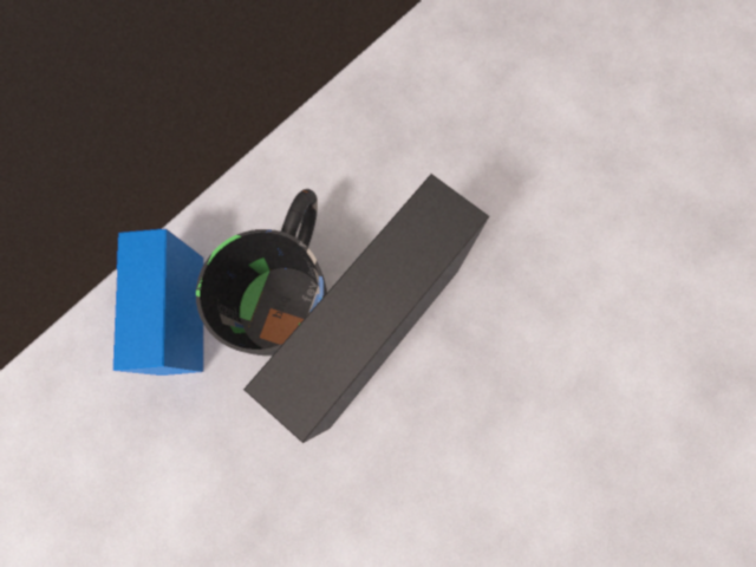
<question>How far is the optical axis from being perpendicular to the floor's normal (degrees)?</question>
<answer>76 degrees</answer>
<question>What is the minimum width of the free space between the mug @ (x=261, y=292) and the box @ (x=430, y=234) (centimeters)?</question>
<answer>0.5 cm</answer>
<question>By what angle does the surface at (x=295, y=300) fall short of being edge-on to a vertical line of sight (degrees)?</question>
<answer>90 degrees</answer>
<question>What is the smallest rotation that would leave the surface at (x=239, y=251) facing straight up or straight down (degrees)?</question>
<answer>88 degrees</answer>
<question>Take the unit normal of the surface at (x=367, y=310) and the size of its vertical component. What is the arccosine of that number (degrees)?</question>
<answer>0 degrees</answer>
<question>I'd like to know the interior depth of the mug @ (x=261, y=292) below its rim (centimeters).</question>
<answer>6.3 cm</answer>
